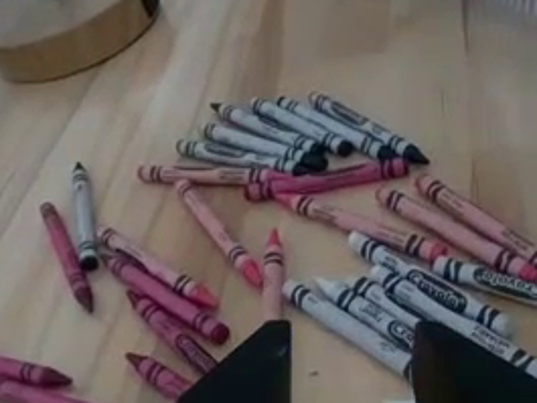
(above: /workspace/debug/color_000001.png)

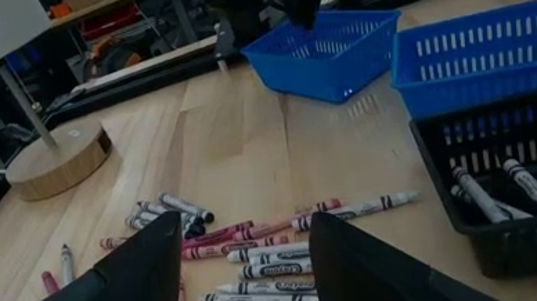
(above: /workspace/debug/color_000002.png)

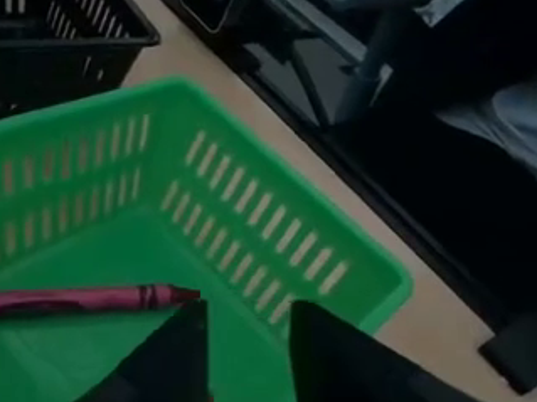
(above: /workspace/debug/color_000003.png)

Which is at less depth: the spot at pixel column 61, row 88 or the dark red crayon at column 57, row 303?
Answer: the dark red crayon at column 57, row 303
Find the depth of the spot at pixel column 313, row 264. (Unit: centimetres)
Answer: 19.0 centimetres
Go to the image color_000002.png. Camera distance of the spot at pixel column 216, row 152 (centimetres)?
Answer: 47.7 centimetres
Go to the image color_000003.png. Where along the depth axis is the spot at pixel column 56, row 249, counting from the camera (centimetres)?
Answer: 19.5 centimetres
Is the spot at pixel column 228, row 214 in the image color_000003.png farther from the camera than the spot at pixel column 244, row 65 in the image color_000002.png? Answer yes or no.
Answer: no
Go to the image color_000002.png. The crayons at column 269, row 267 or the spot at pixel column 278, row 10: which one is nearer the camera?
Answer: the crayons at column 269, row 267
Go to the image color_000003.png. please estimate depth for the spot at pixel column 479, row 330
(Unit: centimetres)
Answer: 26.1 centimetres
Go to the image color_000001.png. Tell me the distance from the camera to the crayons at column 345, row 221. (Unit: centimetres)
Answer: 30.2 centimetres
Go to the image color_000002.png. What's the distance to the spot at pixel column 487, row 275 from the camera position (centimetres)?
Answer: 26.1 centimetres
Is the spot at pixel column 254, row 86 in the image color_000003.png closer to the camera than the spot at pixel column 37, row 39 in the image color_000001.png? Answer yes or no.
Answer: yes
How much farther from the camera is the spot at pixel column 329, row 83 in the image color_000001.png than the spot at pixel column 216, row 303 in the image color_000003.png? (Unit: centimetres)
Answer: 18.6 centimetres
